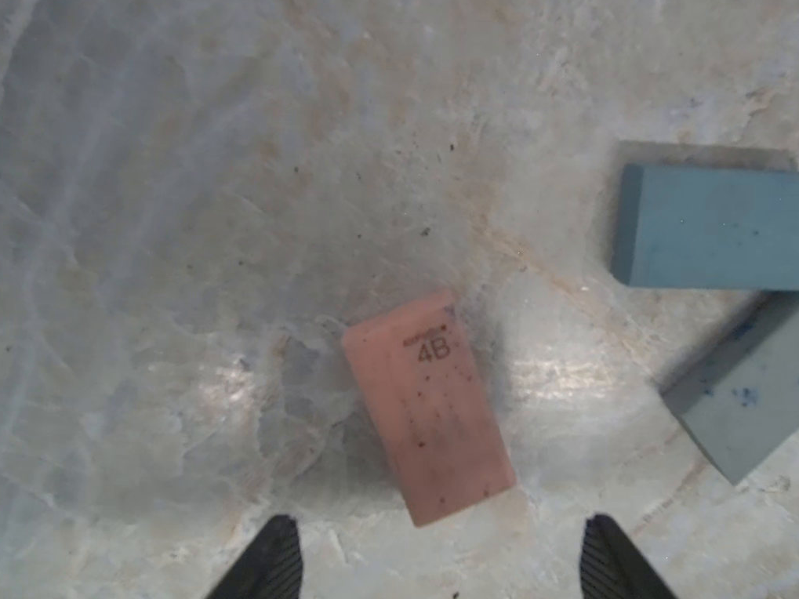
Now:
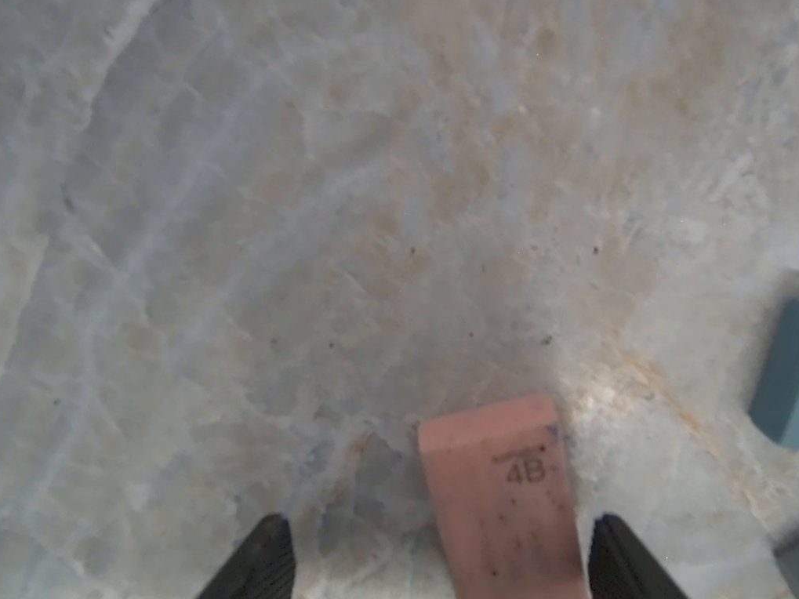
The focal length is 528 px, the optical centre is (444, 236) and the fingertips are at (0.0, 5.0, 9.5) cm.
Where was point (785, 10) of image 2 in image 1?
out of view
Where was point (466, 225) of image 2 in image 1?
[338, 141]
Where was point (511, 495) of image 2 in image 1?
[424, 373]
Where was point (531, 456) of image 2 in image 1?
[435, 336]
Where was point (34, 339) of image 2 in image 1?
out of view
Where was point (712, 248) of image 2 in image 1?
[550, 132]
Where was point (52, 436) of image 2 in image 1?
[9, 381]
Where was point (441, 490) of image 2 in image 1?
[364, 378]
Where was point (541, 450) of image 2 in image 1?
[443, 329]
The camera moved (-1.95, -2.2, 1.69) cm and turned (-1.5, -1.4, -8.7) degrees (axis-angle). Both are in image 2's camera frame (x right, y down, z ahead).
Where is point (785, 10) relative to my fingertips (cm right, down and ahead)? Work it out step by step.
Match in image 1: out of view, so can't triangulate
Depth ≈ 8.6 cm
Right of the camera ≈ 5.6 cm
Down from the camera ≈ -3.5 cm
Offset = (right, down, depth) - fingertips = (5.6, -3.5, 8.6) - (0.0, 5.0, 9.5) = (5.6, -8.5, -0.9) cm
Between the fingers? no
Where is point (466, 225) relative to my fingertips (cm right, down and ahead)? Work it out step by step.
Match in image 1: (338, 141)
Lens distortion: small
Corrected for the turn = (338, 141) rotated by (1.5, 1.4, 8.7) degrees = (367, 113)
Shift in y = 113 - 225 = -112 px
Pixels from centre = 113 - 236 = -123 px
Depth = (focal length * move down - pixels from centre * move ahead) / shift = (528 * (-2.2) - (-123) * 1.69) / (-112) = (-1161.6 - (-207.87)) / (-112) = -953.73 / (-112) = 8.5 cm
Right of the camera = (x - centre x) * depth / focal length = (466 - 444) * 8.5 / 528 = 0.4 cm
Down from the camera = (y - centre y) * depth / focal length = (225 - 236) * 8.5 / 528 = -0.2 cm
Offset = (right, down, depth) - fingertips = (0.4, -0.2, 8.5) - (0.0, 5.0, 9.5) = (0.4, -5.2, -1.0) cm
Between the fingers? no
